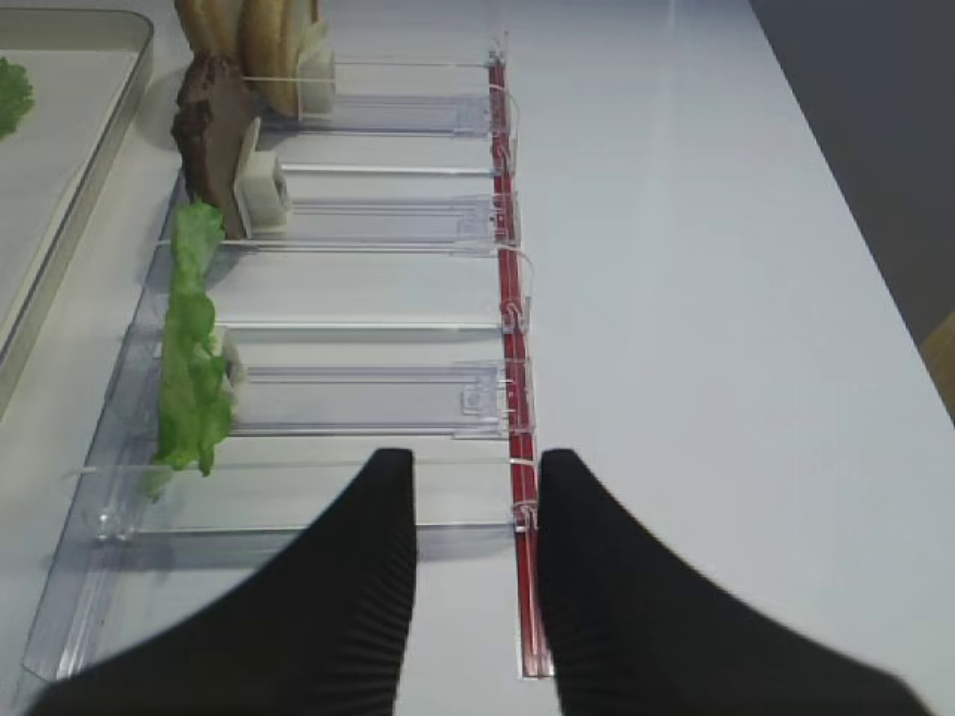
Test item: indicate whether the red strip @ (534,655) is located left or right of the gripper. I'm going with right.
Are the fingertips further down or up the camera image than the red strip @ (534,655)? The fingertips are further up in the camera image.
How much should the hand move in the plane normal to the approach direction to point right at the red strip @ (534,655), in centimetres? It's 2 centimetres to the right and 14 centimetres down.
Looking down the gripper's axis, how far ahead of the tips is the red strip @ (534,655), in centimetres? Roughly 11 centimetres.
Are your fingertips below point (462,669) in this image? No.
